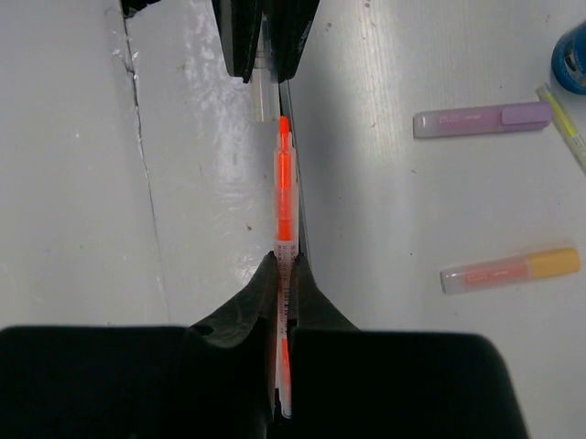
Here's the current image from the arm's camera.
Query: Camera-to-surface at (171, 315) range (metres)?
Result: 0.387
Query: Camera distance of the surface at (268, 138) (metres)?
Result: 0.352
Query: Give me the range from the camera to the surface at (203, 239). Use metres.
Result: 0.371
Query: which of the surface at (275, 52) and the surface at (524, 275) does the camera see from farther away
Result: surface at (524, 275)
Query: How much is the distance from the surface at (524, 275) to the surface at (472, 211) (metres)?
Result: 0.074
Query: I'd like the distance from the camera to the surface at (374, 154). Use metres.
Result: 0.346
